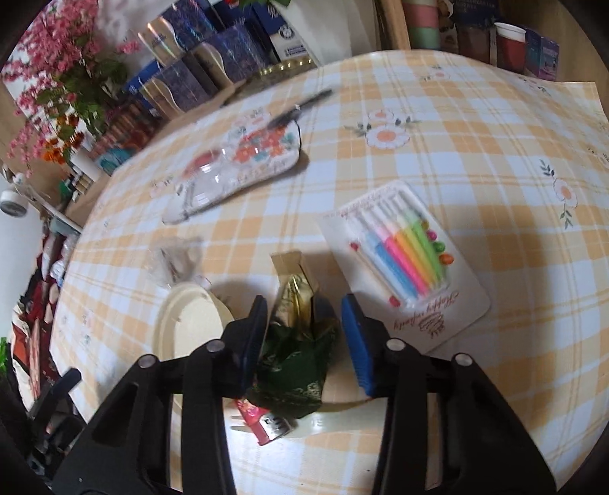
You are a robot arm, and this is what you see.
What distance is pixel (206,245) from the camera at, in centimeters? 19.0 centimeters
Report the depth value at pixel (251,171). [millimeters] 210 millimeters
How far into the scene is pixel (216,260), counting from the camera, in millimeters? 177 millimeters
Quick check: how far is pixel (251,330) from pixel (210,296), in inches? 2.4 inches
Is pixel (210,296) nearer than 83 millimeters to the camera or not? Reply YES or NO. NO
